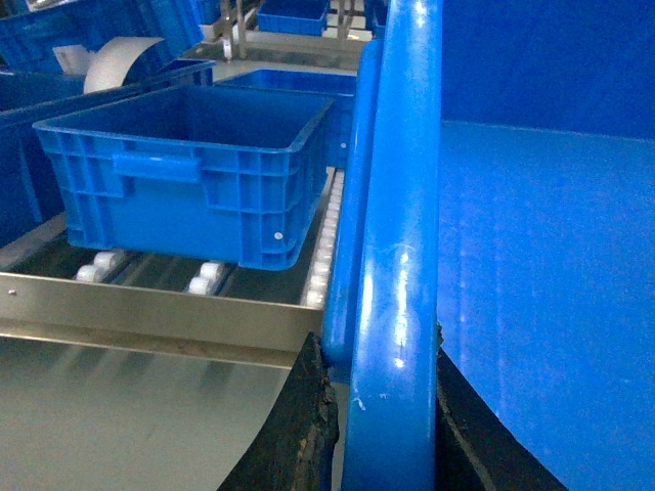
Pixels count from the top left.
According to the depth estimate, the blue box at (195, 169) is 455 millimetres from the camera.
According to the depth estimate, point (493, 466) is 63 millimetres from the camera.
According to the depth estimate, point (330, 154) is 883 millimetres from the camera.
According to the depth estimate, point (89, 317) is 507 millimetres from the camera.
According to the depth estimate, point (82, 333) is 532 millimetres from the camera.
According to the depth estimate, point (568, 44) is 264 millimetres from the camera.
